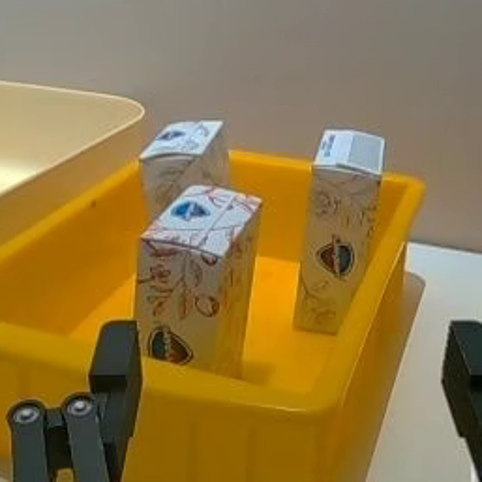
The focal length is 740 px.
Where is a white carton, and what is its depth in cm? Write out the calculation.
Pixel: (347, 167)
Edges: (326, 332), (352, 132)
Size in pixels = sqrt((352 - 326)^2 + (332 - 132)^2) = 202 px
Real size: about 11.1 cm
Distance = focal length * real size / size in pixels = 740 * 11.1 / 202 = 40.7 cm
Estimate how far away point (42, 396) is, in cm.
28.5
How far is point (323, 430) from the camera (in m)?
0.249
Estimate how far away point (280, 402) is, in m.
0.246
